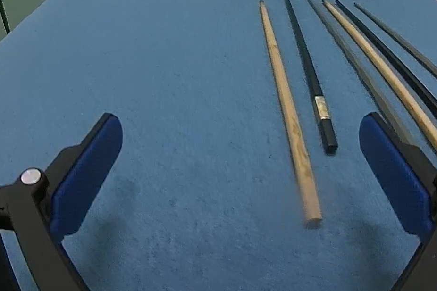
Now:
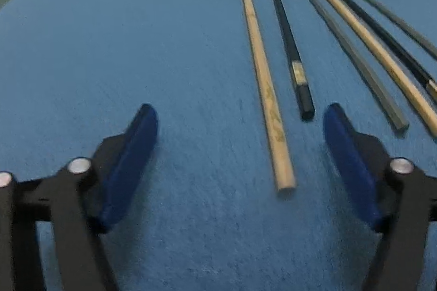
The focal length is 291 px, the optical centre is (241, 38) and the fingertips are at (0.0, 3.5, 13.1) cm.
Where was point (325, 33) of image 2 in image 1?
[344, 64]
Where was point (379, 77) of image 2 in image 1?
[395, 110]
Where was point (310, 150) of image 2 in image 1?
[334, 183]
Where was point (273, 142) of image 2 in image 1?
[301, 177]
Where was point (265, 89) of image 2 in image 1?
[291, 124]
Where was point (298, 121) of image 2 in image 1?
[323, 155]
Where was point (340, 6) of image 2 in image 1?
[357, 35]
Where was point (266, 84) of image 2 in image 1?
[292, 119]
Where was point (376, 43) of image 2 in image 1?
[393, 75]
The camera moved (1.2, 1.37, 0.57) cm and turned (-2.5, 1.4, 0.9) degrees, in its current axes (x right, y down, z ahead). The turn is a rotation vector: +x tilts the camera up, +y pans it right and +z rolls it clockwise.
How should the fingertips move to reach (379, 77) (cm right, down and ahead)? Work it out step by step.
Match in image 1: (395, 110)
Lens distortion: too large to triangulate
Depth ≈ 16.9 cm
Right of the camera ≈ 8.7 cm
Down from the camera ≈ 2.5 cm
From the fingertips = (right, down, depth) − fingertips = (8.7, 2.5, 16.9) − (0.0, 3.5, 13.1) = (8.7, -1.0, 3.8) cm
Would closing now pinch that exact spot? no
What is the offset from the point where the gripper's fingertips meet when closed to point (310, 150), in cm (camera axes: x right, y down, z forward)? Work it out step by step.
Match in image 1: (334, 183)
Lens distortion: too large to triangulate
Depth ≈ 12.4 cm
Right of the camera ≈ 3.1 cm
Down from the camera ≈ 5.1 cm
From the fingertips = (right, down, depth) − fingertips = (3.1, 5.1, 12.4) − (0.0, 3.5, 13.1) = (3.1, 1.6, -0.7) cm
Would closing now pinch that exact spot? maybe
